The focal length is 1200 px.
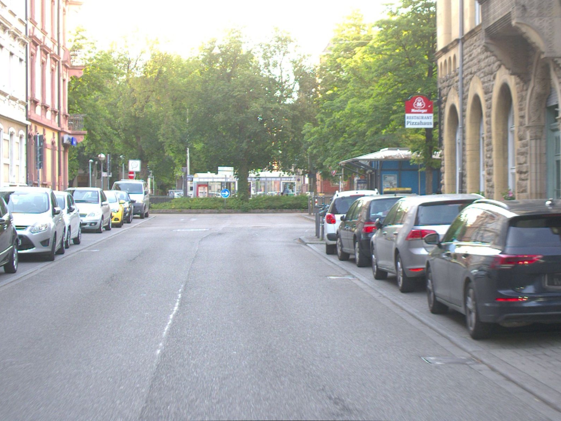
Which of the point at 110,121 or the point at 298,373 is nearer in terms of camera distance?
the point at 298,373

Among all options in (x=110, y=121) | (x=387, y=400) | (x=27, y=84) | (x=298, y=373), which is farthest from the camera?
(x=110, y=121)

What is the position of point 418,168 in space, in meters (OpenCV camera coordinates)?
(6.10, -1.86, 53.19)

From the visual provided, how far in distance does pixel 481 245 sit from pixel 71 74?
175 feet

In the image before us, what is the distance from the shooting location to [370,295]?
60.6 feet

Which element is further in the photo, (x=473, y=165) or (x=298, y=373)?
(x=473, y=165)

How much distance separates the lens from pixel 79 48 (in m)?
67.0

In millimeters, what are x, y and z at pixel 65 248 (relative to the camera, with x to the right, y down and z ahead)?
(-4690, 813, 26199)

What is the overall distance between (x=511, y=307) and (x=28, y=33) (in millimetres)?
41008

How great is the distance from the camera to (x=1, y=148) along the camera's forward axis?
4487 cm

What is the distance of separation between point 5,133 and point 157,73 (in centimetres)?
3364

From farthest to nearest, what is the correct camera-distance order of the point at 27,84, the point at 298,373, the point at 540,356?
the point at 27,84 → the point at 540,356 → the point at 298,373

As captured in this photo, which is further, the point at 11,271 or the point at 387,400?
the point at 11,271

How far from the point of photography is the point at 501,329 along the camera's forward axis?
12.5 metres

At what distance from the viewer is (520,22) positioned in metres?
22.8

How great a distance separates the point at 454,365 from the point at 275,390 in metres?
2.42

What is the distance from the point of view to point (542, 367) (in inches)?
425

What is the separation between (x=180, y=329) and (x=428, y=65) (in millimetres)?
36391

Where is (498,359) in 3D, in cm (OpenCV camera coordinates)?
(208, 142, 1149)

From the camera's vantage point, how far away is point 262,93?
78.5 meters

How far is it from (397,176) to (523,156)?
25.4 meters

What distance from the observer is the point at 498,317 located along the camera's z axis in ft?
39.1

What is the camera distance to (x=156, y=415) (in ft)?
28.0
